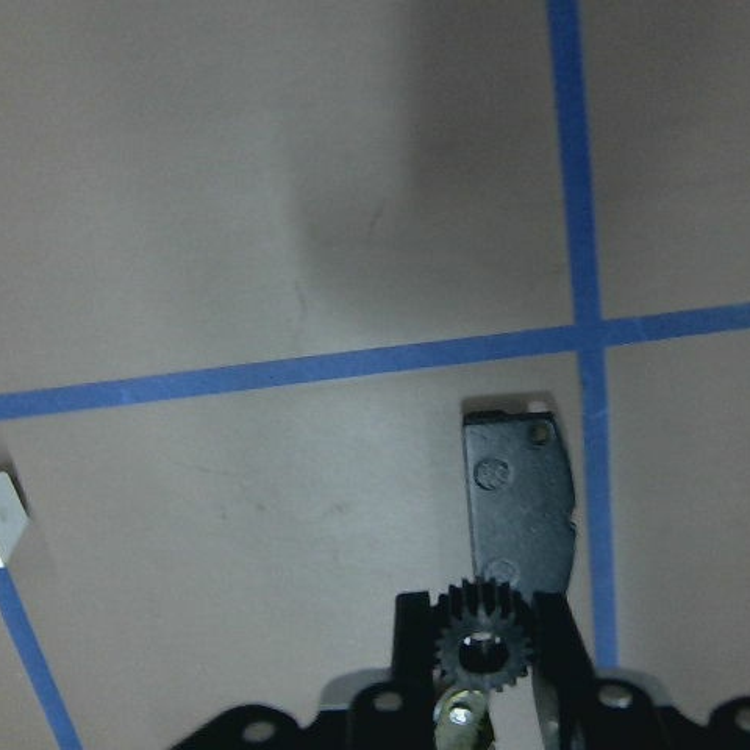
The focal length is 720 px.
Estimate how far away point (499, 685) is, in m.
0.157
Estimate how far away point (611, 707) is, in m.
0.110
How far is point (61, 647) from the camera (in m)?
0.302
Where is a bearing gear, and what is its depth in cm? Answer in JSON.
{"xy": [485, 617], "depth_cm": 15.4}
